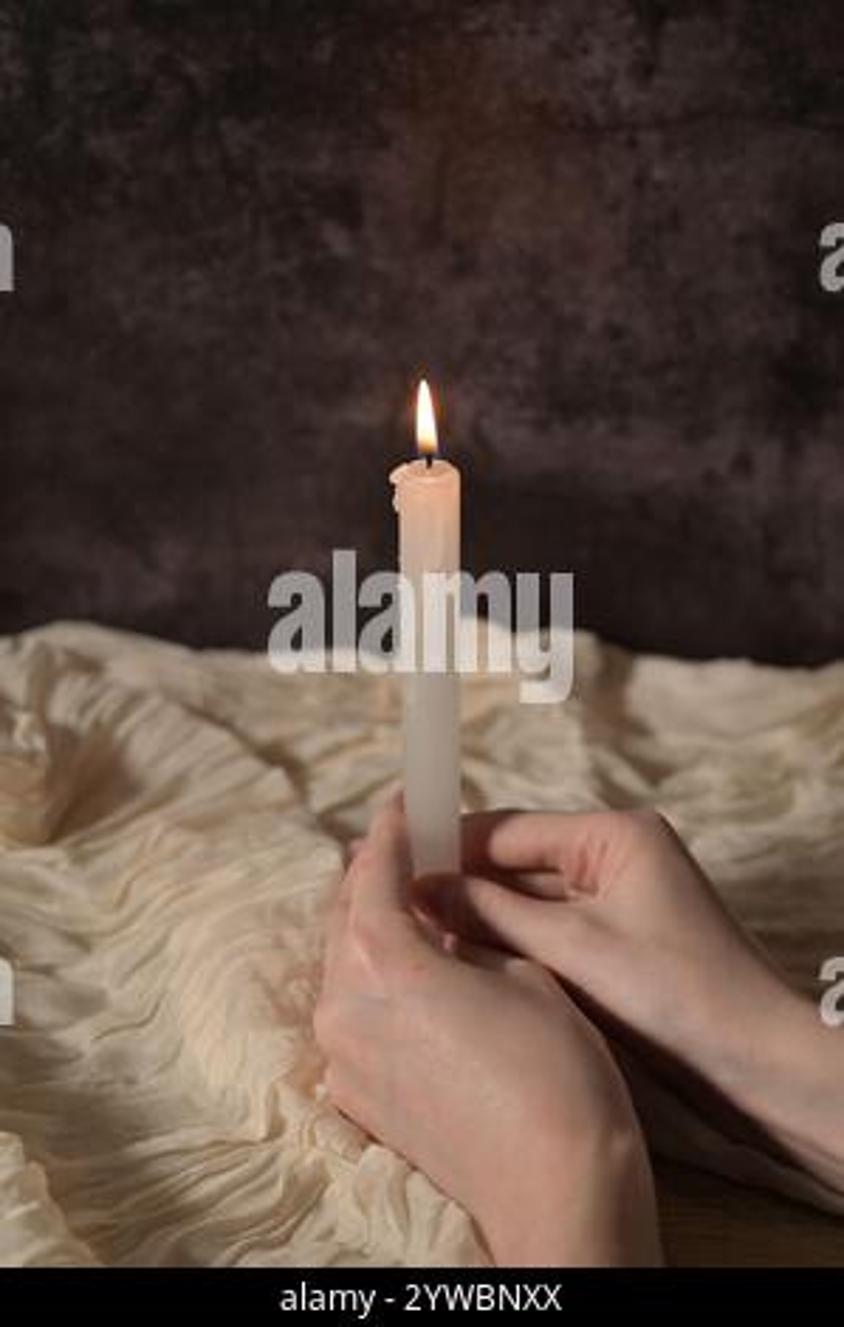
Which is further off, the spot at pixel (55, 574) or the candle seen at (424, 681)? the spot at pixel (55, 574)
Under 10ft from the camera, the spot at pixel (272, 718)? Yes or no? yes
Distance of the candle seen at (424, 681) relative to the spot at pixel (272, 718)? 1ft
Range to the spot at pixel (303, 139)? 5ft
